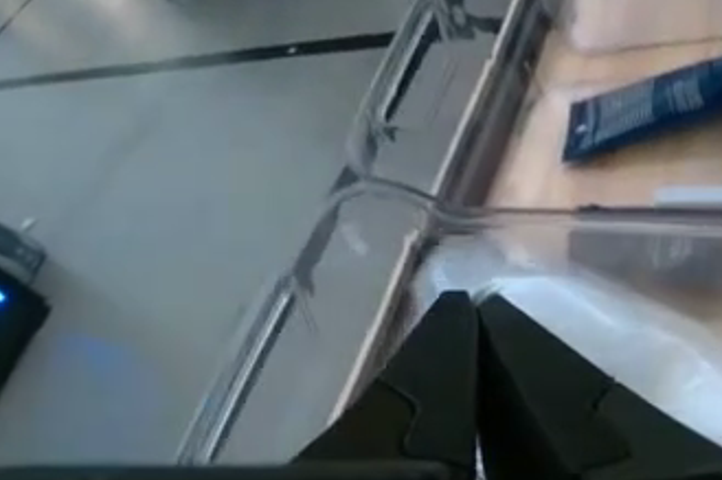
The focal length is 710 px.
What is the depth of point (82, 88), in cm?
313.9
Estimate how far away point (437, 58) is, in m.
0.375
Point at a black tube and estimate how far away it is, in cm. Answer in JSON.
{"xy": [663, 106], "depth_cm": 35.2}
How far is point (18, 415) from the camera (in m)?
1.968
